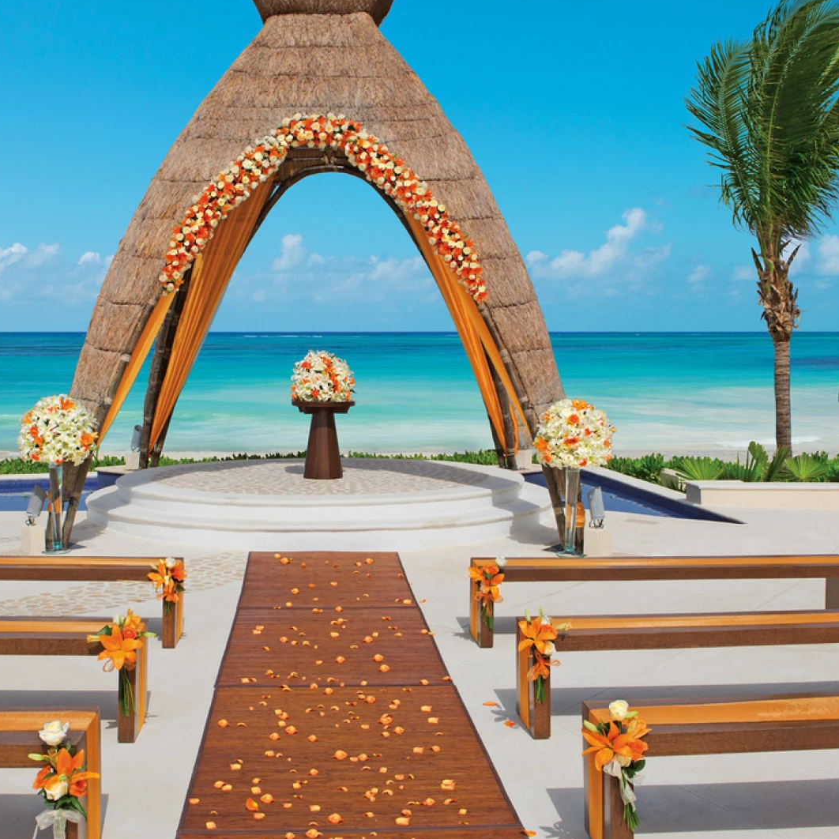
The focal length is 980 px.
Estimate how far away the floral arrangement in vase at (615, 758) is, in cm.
293.9
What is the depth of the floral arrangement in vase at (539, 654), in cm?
397.3
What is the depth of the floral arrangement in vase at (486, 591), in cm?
517.0
